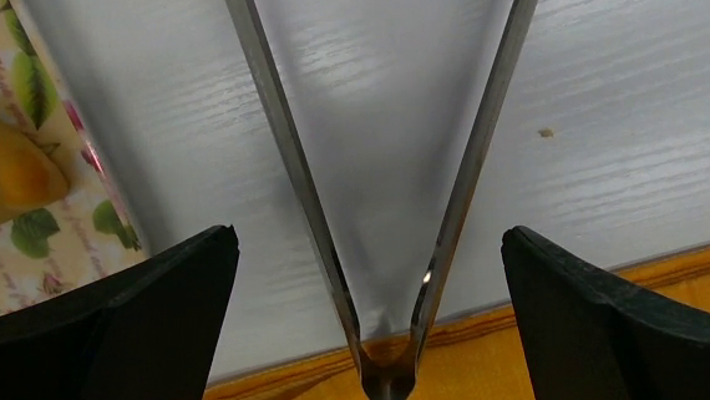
1. Would you need to slide right to line up with the flowered tray @ (76, 242)?
nope
2. camera to the flowered tray @ (76, 242) distance pls
0.180 m
